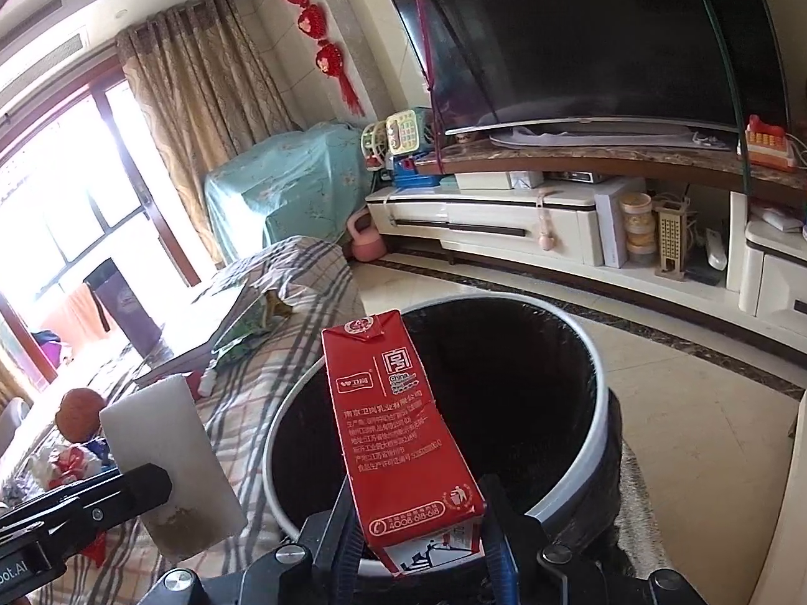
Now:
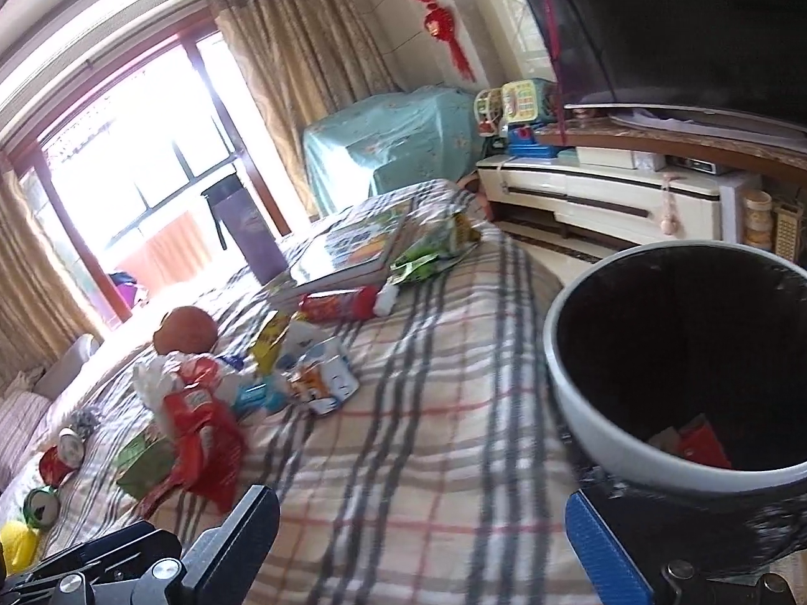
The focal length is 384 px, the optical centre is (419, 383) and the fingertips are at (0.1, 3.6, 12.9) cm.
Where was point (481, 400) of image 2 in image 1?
[239, 477]
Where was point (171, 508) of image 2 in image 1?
[71, 565]
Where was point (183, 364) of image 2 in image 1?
[62, 453]
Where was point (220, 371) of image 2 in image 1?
[85, 458]
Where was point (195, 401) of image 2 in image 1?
[68, 485]
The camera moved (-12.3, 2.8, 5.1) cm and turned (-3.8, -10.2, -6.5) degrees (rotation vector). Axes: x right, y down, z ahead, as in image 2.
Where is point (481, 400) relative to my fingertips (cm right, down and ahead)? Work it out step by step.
In image 1: (239, 477)
Lens distortion: too large to triangulate
Depth ~ 21.8 cm
Right of the camera = (x - centre x) * depth / focal length = (481 - 419) * 21.8 / 384 = 3.5 cm
Down from the camera = (y - centre y) * depth / focal length = (400 - 383) * 21.8 / 384 = 1.0 cm
Offset = (right, down, depth) - fingertips = (3.5, 1.0, 21.8) - (0.1, 3.6, 12.9) = (3.4, -2.6, 8.9) cm
Between the fingers? no
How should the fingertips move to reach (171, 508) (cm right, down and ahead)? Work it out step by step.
In image 1: (71, 565)
Lens distortion: too large to triangulate
Depth ~ 24.7 cm
Right of the camera ~ -19.7 cm
Down from the camera ~ 9.9 cm
Offset = (right, down, depth) - fingertips = (-19.7, 9.9, 24.7) - (0.1, 3.6, 12.9) = (-19.8, 6.3, 11.8) cm
Between the fingers? no
